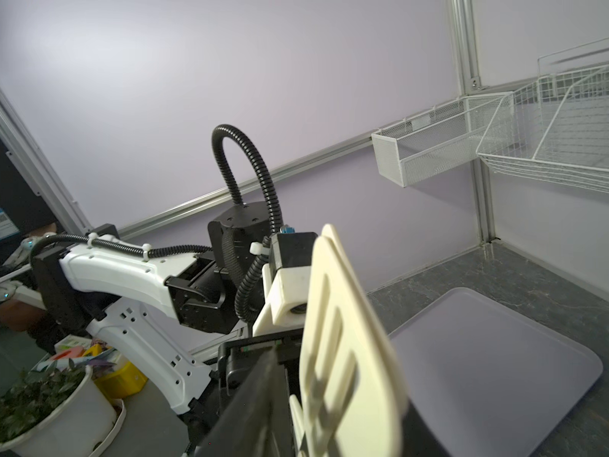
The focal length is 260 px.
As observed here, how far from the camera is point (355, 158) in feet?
2.218

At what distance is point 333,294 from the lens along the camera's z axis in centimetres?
8.2

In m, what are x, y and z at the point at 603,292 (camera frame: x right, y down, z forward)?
(0.583, 0.117, 0.462)

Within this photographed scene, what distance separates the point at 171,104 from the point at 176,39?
0.123m

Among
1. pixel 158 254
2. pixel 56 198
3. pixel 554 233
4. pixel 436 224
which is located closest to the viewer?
pixel 158 254

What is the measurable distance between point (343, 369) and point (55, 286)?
0.440 meters

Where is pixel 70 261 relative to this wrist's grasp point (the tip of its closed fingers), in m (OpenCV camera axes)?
(-0.310, -0.007, 0.264)

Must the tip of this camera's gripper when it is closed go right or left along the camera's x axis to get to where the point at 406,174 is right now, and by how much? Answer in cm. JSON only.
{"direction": "right", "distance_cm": 21.1}

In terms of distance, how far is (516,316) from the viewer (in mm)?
488

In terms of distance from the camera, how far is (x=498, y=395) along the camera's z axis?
39.5 cm

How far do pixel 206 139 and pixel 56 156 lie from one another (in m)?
0.332

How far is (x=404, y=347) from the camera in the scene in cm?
53.5

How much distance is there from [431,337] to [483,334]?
0.316 ft

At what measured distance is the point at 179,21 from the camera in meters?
0.548

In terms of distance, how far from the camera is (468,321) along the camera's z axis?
52.5 centimetres

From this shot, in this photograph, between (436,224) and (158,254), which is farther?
(436,224)

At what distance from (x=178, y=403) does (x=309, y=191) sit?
0.494 metres

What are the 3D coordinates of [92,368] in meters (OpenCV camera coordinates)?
(-0.541, 0.335, 0.708)

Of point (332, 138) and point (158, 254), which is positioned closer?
point (158, 254)

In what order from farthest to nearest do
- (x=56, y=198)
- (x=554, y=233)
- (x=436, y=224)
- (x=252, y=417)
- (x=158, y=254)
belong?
(x=436, y=224), (x=56, y=198), (x=554, y=233), (x=158, y=254), (x=252, y=417)

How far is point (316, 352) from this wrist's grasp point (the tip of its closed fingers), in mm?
9

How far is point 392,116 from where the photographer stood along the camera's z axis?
2.074ft

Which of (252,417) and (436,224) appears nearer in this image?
(252,417)

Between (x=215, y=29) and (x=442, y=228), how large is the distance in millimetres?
763

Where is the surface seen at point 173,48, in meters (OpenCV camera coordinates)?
(-0.281, -0.365, 0.562)

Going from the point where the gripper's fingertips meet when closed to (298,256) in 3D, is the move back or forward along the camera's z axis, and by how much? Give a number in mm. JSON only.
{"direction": "forward", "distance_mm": 52}

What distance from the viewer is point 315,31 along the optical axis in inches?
22.31
